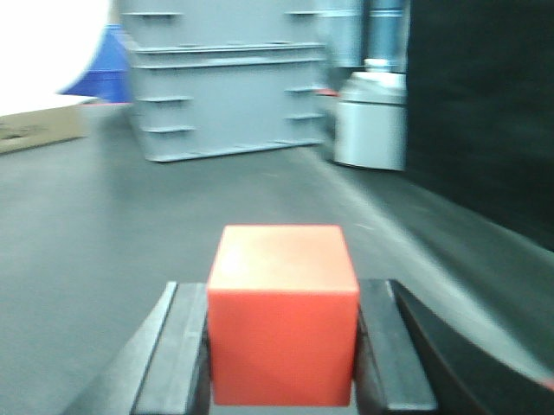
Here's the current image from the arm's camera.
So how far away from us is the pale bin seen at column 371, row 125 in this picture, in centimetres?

86.5

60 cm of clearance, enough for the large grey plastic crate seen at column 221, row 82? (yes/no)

yes

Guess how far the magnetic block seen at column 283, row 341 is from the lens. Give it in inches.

3.7

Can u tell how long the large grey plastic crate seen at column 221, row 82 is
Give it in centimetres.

39.9

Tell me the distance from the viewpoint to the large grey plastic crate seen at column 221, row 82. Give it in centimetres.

90.4

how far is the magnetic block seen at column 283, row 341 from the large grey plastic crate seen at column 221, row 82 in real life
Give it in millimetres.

859

